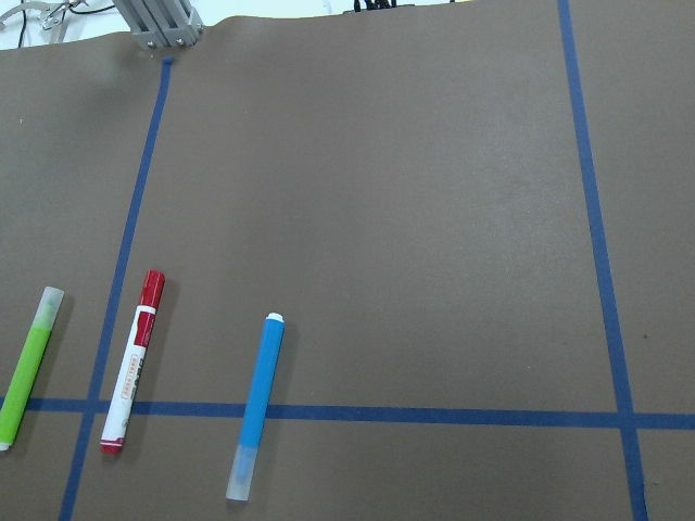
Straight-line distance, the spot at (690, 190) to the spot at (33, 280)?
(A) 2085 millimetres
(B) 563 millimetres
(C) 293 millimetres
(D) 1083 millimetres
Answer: (B) 563 millimetres
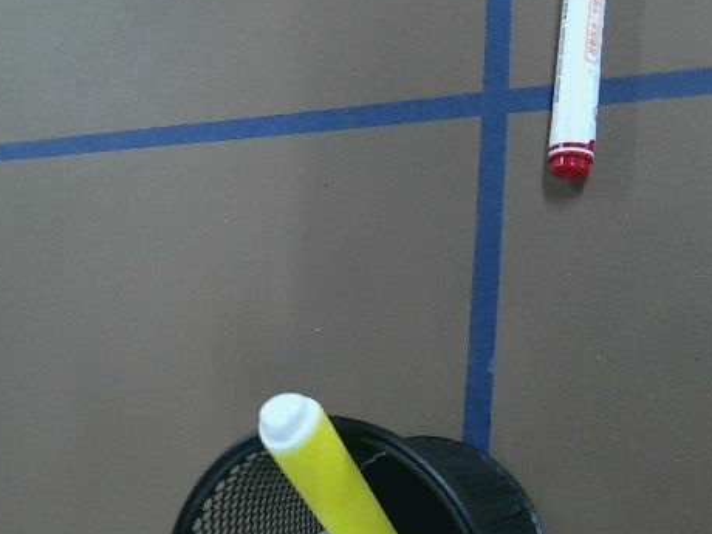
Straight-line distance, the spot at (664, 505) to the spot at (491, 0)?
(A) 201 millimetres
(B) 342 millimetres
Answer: (A) 201 millimetres
